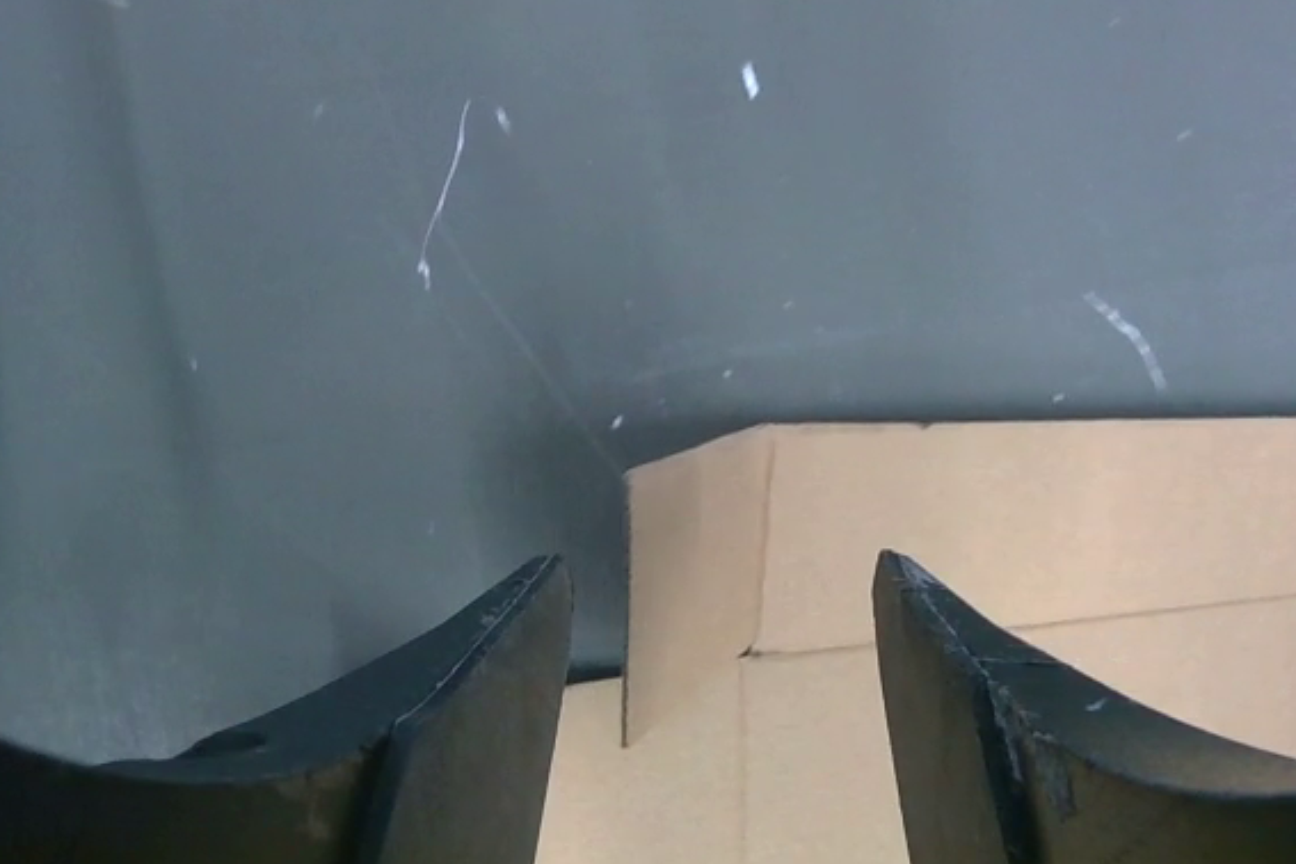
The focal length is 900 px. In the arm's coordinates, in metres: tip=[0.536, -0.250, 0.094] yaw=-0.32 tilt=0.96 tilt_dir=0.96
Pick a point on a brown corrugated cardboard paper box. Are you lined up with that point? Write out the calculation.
Brown corrugated cardboard paper box: at (1221, 565)
Going straight down, the gripper lands at: (666, 564)
Gap right in the picture ≈ 0.196 m
Gap up in the picture ≈ -0.010 m
Picture right, in the arm's axes = (cos(yaw), sin(yaw)) = (cos(-0.32), sin(-0.32)) = (0.949, -0.315)
Picture up, in the arm's axes = (-sin(yaw), cos(yaw)) = (0.315, 0.949)
Move = gap right · picture right + gap up · picture up = 0.196 · (0.949, -0.315) + (-0.010) · (0.315, 0.949) = (0.183, -0.071) m
Target = tip + move = (0.536, -0.250) + (0.183, -0.071) = (0.719, -0.321) m
Length of the move = √(0.183² + (-0.071)²) = 0.196 m
Lined up (within 0.02 m)? 0.196 ≥ 0.02, so no
